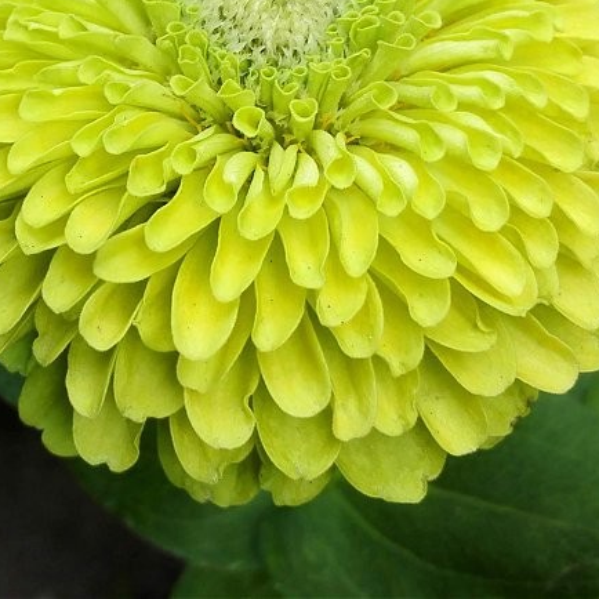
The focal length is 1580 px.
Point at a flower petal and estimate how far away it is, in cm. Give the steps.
Pixel: (392, 464)
Endpoints: (338, 465), (443, 463)
Size in pixels = √((443 - 338)² + (465 - 463)²) = 105 px
Physical size ≈ 1.2 cm
Distance = focal length · physical size / size in pixels = 1580 · 1.2 / 105 = 18.1 cm
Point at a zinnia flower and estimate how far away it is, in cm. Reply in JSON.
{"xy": [286, 169], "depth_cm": 18.3}
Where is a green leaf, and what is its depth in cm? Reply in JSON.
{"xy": [129, 486], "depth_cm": 23.2}
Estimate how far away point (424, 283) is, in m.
0.179
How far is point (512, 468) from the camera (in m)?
0.224
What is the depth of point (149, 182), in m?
0.181
